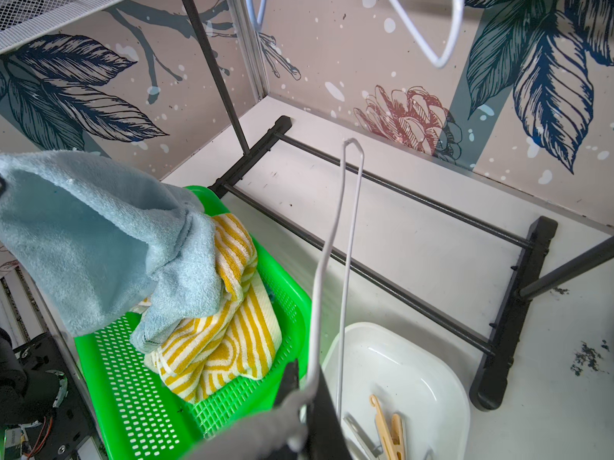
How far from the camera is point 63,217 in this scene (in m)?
0.24

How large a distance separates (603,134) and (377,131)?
0.39m

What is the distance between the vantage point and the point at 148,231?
0.892 feet

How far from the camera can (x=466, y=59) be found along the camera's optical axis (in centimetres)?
45.0

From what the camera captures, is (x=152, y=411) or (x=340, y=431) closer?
(x=340, y=431)

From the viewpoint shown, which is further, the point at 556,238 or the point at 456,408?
the point at 556,238

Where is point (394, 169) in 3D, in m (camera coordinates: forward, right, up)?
(0.567, 0.191, 0.124)

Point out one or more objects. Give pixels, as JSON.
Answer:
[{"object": "thin white wire hanger", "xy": [353, 139]}]

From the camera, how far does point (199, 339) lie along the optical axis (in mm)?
343

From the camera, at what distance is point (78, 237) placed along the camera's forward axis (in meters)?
0.25

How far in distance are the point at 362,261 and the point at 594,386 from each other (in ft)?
1.07

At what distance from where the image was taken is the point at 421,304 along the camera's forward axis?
15.93 inches

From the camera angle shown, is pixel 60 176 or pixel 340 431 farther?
pixel 60 176

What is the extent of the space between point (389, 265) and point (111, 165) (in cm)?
41.4

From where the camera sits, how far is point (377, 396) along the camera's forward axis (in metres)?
0.36

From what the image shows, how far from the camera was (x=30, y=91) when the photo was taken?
45.0 centimetres

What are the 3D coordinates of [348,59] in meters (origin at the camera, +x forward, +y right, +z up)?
(0.587, 0.094, 0.363)

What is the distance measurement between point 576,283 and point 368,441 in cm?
38.6
